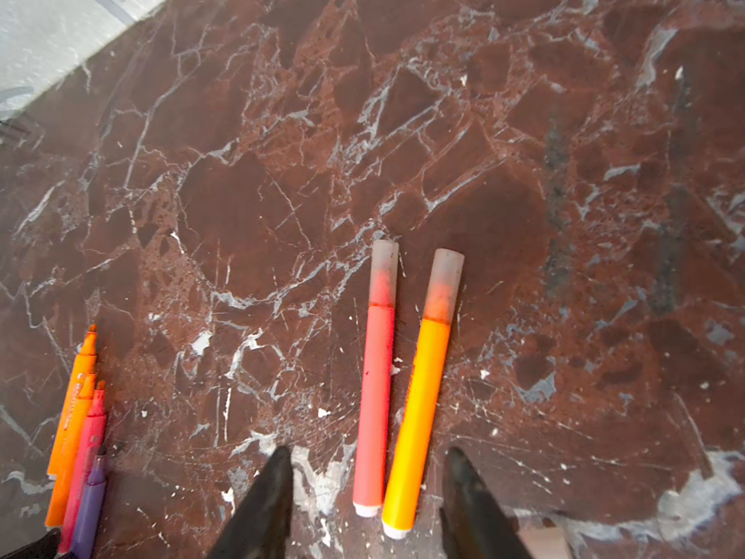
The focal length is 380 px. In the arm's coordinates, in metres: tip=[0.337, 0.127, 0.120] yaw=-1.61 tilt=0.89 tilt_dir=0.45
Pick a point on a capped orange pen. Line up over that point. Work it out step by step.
Capped orange pen: pixel (421, 402)
Spot straight below the gripper: (470, 415)
Gap right in the picture ≈ -0.020 m
Gap up in the picture ≈ 0.006 m
Picture right, in the arm's axes = (cos(yaw), sin(yaw)) = (cos(-1.61), sin(-1.61)) = (-0.039, -0.999)
Picture up, in the arm's axes = (-sin(yaw), cos(yaw)) = (0.999, -0.039)
Move = gap right × picture right + gap up × picture up = -0.020 × (-0.039, -0.999) + 0.006 × (0.999, -0.039) = (0.007, 0.020) m
Target = tip + move = (0.337, 0.127) + (0.007, 0.020) = (0.344, 0.147) m
Length of the move = √(0.007² + 0.020²) = 0.021 m
Lined up already (within 0.02 m)? 0.021 ≥ 0.02, so no
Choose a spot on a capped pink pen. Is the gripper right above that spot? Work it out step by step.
Capped pink pen: pixel (377, 391)
Spot straight below the gripper: (470, 415)
Gap right in the picture ≈ -0.045 m
Gap up in the picture ≈ 0.010 m
Picture right, in the arm's axes = (cos(yaw), sin(yaw)) = (cos(-1.61), sin(-1.61)) = (-0.039, -0.999)
Picture up, in the arm's axes = (-sin(yaw), cos(yaw)) = (0.999, -0.039)
Move = gap right × picture right + gap up × picture up = -0.045 × (-0.039, -0.999) + 0.010 × (0.999, -0.039) = (0.012, 0.045) m
Target = tip + move = (0.337, 0.127) + (0.012, 0.045) = (0.349, 0.172) m
Length of the move = √(0.012² + 0.045²) = 0.047 m
Lined up (within 0.02 m)? 0.047 ≥ 0.02, so no
